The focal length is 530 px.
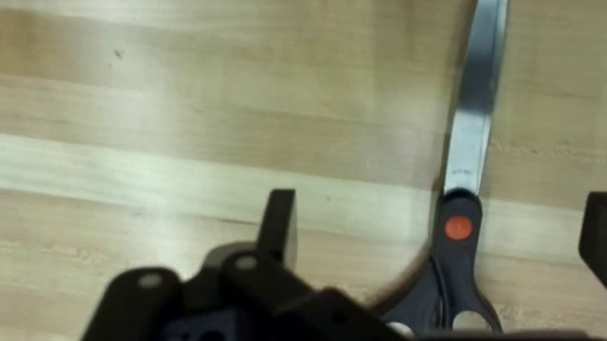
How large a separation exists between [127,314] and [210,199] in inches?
5.33

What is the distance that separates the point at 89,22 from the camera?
0.207 meters

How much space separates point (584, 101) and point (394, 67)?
0.249 feet

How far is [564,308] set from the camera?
0.237m

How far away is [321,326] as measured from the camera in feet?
0.288

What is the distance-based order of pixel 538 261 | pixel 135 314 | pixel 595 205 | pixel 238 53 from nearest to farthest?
1. pixel 135 314
2. pixel 595 205
3. pixel 238 53
4. pixel 538 261

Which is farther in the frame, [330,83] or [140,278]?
[330,83]

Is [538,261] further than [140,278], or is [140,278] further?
[538,261]

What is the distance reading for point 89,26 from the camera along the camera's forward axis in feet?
0.680

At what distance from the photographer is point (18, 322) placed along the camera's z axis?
27.5 centimetres

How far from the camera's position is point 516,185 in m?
0.214

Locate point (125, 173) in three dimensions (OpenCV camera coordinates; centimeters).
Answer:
(-7.6, 0.1, 23.3)

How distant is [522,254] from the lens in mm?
228

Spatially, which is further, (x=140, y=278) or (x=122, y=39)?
(x=122, y=39)

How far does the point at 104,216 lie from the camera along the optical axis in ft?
0.797

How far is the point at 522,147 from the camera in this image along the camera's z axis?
207mm

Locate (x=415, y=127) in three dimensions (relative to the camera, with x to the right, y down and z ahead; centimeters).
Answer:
(4.5, -1.7, 20.9)

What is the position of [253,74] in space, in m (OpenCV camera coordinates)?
(-0.019, -0.038, 0.208)

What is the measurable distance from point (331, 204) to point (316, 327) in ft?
0.463

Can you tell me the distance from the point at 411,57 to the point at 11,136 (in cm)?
17.0

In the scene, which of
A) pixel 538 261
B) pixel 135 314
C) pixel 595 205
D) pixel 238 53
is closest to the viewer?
pixel 135 314
